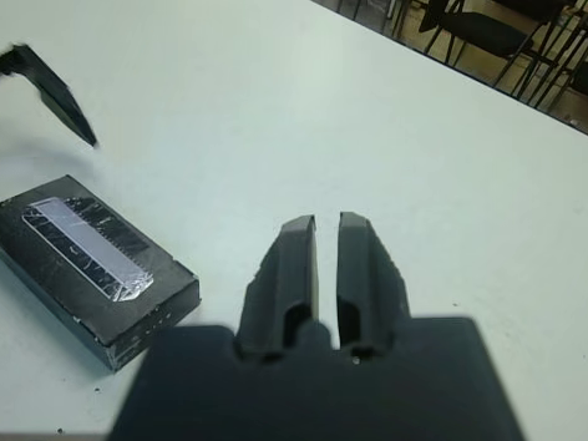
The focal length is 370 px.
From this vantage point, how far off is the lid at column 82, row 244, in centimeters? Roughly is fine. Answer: 21 cm
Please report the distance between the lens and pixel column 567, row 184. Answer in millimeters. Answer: 386 mm
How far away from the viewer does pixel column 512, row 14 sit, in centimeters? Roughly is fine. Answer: 229 cm
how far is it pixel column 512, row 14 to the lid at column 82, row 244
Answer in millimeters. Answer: 2895 mm
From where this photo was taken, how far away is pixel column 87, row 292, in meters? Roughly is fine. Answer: 0.19 m
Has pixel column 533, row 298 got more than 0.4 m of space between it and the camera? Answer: nope
